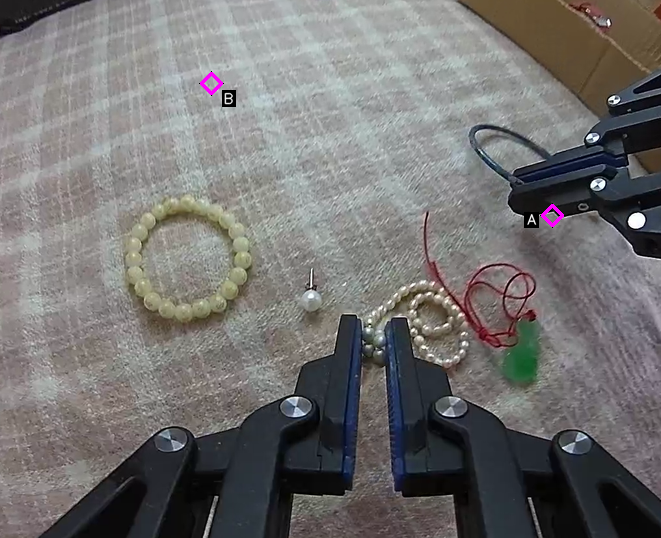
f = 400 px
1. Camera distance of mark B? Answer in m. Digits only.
0.216
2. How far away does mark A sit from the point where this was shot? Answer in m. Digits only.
0.200
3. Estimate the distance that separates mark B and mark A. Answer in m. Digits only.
0.215
